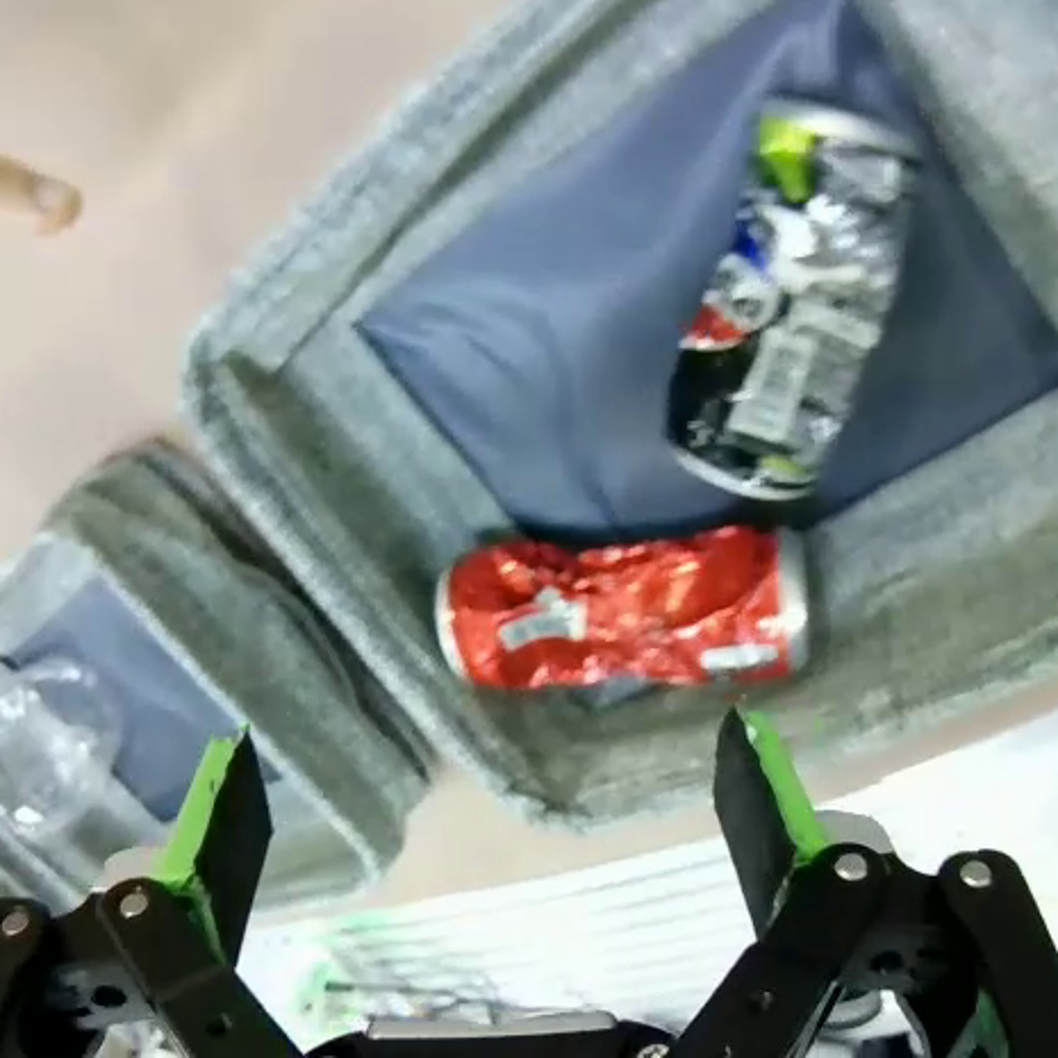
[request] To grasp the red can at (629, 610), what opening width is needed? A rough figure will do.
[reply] approx. 47 millimeters
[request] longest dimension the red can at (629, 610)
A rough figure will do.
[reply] approx. 127 millimeters
